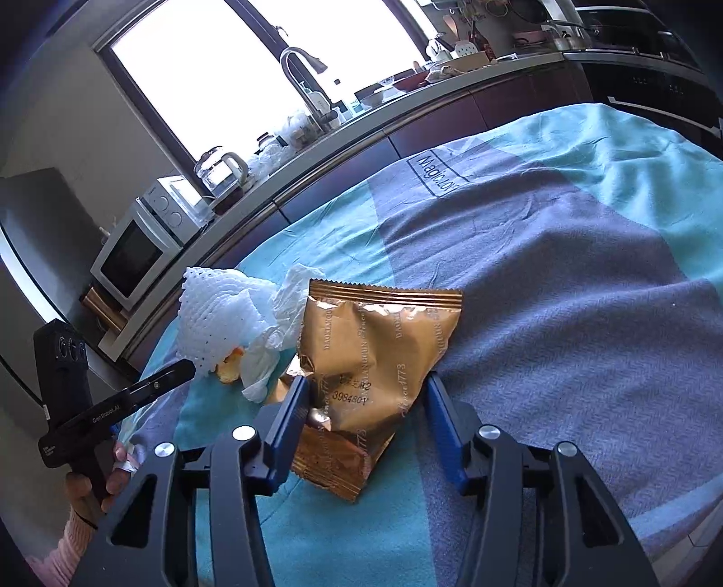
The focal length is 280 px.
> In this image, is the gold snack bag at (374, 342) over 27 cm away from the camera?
No
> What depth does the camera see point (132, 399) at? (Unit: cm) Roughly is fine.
Its depth is about 14 cm.
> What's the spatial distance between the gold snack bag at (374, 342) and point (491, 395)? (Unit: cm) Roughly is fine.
6 cm
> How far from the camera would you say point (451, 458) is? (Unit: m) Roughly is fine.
It's 0.08 m away.
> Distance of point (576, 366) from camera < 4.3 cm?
No
